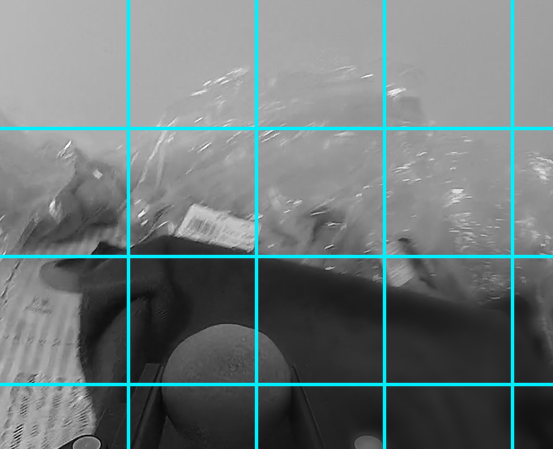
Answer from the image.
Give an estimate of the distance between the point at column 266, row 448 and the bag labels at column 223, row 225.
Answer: 168 mm
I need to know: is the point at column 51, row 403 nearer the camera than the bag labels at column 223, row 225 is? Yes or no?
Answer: yes
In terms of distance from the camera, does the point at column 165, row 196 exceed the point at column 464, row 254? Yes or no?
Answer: no
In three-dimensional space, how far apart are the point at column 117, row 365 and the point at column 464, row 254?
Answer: 340 mm
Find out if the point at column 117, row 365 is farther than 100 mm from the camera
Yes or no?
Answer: yes
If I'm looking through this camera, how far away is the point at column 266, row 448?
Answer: 161 mm
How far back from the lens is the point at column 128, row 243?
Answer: 272 mm
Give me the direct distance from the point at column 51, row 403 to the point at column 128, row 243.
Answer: 148 mm
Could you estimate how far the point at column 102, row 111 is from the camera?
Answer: 316 mm
